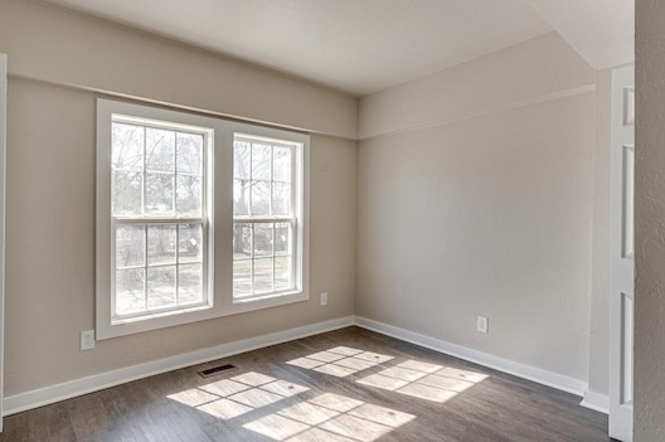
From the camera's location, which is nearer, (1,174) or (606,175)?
(1,174)

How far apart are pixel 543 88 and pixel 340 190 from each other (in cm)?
215

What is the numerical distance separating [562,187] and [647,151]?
70.8 inches

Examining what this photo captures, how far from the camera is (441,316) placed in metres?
3.71

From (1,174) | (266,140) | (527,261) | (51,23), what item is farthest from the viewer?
(266,140)

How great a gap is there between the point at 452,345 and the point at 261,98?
9.20 ft

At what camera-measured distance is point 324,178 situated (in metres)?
4.24

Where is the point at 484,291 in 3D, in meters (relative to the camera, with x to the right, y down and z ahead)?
(1.27, 0.59, 3.41)

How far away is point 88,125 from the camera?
2.69 meters

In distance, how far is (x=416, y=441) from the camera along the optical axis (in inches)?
89.2

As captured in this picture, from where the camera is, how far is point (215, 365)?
3.23 m

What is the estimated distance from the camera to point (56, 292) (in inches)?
102

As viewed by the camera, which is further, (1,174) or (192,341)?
(192,341)

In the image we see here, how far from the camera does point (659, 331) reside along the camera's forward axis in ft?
4.17

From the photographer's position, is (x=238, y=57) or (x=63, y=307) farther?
(x=238, y=57)

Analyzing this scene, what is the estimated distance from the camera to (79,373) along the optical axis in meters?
2.71

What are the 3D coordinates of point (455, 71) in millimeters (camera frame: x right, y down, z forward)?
(1078, -1324, 3504)

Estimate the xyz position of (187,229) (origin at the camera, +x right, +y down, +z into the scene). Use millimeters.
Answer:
(-1220, 72, 3284)

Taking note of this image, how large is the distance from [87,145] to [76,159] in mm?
123

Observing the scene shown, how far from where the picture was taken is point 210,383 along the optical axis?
2917 millimetres

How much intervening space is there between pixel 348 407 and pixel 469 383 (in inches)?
39.1

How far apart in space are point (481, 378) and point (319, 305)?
1.73 meters

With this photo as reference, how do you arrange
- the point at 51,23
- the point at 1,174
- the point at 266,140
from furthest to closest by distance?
the point at 266,140 > the point at 51,23 > the point at 1,174
